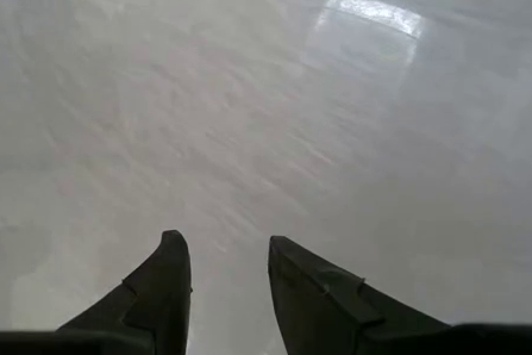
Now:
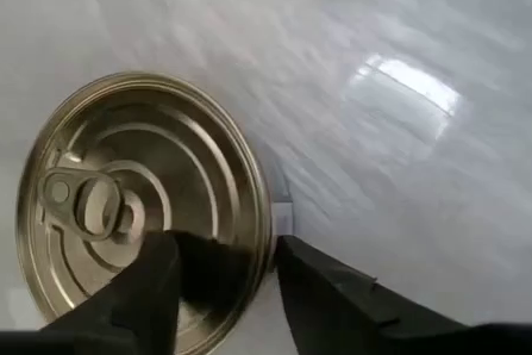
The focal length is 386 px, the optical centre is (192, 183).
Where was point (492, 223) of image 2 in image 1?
[154, 137]
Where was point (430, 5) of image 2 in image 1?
[112, 28]
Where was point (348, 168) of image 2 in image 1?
[98, 124]
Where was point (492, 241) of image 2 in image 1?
[156, 146]
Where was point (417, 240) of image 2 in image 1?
[130, 154]
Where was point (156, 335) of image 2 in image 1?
on the gripper
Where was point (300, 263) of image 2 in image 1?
on the gripper
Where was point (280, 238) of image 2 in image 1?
on the gripper
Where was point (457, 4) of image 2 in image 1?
[122, 25]
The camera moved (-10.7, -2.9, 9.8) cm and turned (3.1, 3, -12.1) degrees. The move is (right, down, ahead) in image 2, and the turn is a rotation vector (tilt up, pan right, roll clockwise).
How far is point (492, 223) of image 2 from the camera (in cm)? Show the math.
Same point in image 1: (154, 137)
Lens distortion: small
With the camera's turn undone = (154, 137) rotated by (-3.1, -3, 12.1) degrees = (142, 149)
Disparity in x = 142 - 492 = -350 px
Pixels from centre = 142 - 192 = -50 px
Depth = (focal length * move right - pixels from centre * move ahead) / disparity = (386 * (-10.7) - (-50) * 9.8) / (-350) = (-4130.2 - (-490)) / (-350) = -3640.2 / (-350) = 10.4 cm
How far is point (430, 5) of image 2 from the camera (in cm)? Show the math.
Same point in image 1: (112, 28)
Lens distortion: small
With the camera's turn undone = (112, 28) rotated by (-3.1, -3, 12.1) degrees = (125, 35)
Disparity in x = 125 - 430 = -305 px
Pixels from centre = 125 - 192 = -67 px
Depth = (focal length * move right - pixels from centre * move ahead) / disparity = (386 * (-10.7) - (-67) * 9.8) / (-305) = (-4130.2 - (-656.6)) / (-305) = -3473.6 / (-305) = 11.4 cm
